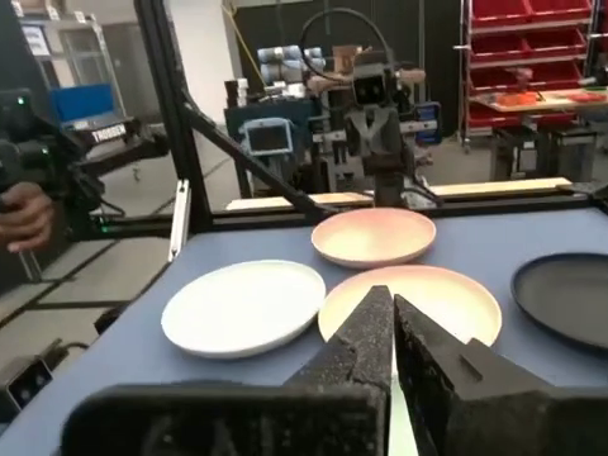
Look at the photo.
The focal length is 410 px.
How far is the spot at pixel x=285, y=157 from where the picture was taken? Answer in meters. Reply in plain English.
It's about 2.69 m away.
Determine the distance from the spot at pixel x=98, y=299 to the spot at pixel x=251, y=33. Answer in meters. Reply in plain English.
2.38 m or so.
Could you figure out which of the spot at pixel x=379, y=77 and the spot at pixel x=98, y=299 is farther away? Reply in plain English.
The spot at pixel x=98, y=299 is the more distant one.
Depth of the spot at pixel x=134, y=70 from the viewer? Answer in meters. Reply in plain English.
It's about 4.05 m away.
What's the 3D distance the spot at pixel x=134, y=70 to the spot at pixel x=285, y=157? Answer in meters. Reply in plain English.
I get 2.25 m.
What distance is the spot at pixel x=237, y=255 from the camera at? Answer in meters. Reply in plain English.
Approximately 0.67 m.
